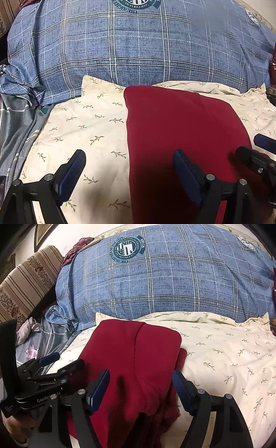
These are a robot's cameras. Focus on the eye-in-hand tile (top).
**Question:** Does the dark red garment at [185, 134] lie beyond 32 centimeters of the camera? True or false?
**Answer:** False

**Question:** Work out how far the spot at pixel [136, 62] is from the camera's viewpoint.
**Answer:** 32.6 centimeters

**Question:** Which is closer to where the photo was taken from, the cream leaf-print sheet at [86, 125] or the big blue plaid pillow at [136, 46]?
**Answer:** The cream leaf-print sheet

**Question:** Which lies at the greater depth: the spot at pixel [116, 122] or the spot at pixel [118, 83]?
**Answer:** The spot at pixel [118, 83]

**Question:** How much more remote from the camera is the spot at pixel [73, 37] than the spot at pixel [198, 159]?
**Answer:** 16.8 centimeters

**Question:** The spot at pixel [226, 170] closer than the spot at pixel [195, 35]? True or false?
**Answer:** True

